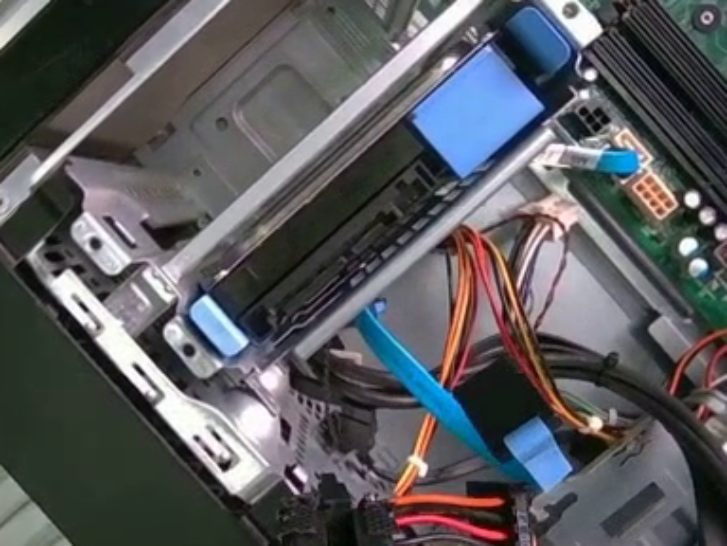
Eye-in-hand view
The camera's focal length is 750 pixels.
At what distance from the camera does the disk at <334, 243> appear?
Answer: 194 millimeters
Calculate the distance from the spot at pixel <231, 67> to the disk at <334, 243>.
Answer: 171 millimeters
What's the depth to the spot at pixel <127, 211>?
Answer: 219 millimeters
the camera and the spot at pixel <165, 285> more than 400 millimeters apart? Yes or no?
Answer: no
Report the depth value at the spot at pixel <406, 65>.
Answer: 190 millimeters
Checking: how far is the spot at pixel <231, 67> from my camera right now?
Answer: 333 millimeters
